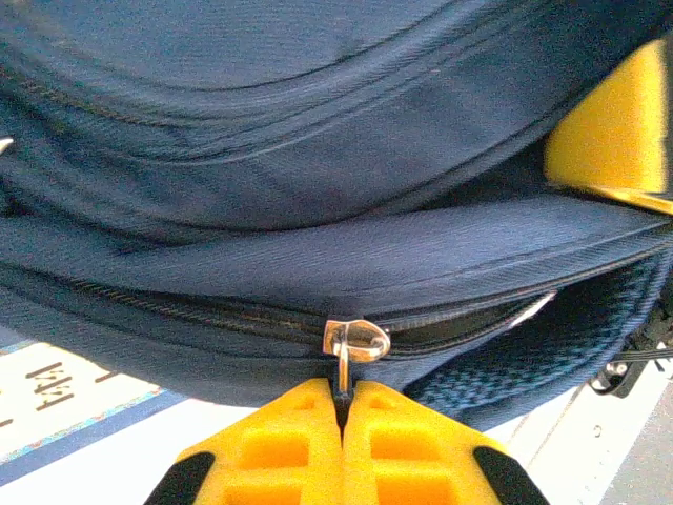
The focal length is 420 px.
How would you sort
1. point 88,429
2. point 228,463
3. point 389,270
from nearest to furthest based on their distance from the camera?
point 228,463, point 389,270, point 88,429

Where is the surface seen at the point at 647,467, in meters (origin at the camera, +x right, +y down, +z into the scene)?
(0.261, 0.182, 0.345)

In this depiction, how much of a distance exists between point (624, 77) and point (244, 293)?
0.103 m

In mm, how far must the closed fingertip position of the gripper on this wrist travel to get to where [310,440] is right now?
25

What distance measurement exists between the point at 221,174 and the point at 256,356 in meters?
0.045

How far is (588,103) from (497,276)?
0.057 meters

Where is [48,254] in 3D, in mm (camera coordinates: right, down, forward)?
(-66, 1, 93)

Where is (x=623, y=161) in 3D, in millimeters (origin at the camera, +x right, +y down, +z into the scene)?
(68, -22, 98)

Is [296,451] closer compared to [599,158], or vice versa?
[296,451]

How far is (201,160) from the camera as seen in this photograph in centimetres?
9.5

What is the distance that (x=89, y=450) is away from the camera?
16.4 centimetres

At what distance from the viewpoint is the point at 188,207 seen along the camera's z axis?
0.099m

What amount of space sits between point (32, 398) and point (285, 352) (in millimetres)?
107

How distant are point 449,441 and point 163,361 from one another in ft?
0.233

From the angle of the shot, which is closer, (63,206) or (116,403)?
(63,206)

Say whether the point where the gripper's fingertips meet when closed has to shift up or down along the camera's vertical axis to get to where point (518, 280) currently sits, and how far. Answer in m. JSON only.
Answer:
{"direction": "up", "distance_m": 0.028}

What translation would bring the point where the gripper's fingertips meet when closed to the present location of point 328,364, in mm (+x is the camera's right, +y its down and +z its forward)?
(-4, -7, 10)

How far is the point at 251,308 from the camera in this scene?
0.324 feet

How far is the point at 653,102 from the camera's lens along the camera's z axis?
0.300ft

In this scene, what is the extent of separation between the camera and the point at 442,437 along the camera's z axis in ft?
0.221

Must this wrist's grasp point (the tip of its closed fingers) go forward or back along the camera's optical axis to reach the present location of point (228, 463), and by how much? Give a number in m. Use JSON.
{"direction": "back", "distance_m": 0.033}

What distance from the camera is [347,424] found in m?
0.072

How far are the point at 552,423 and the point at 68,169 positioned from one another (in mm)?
315

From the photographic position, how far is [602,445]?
31.4 centimetres

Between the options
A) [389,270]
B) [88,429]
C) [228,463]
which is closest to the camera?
[228,463]

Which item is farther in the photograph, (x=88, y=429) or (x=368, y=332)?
(x=88, y=429)

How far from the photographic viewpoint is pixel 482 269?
0.090m
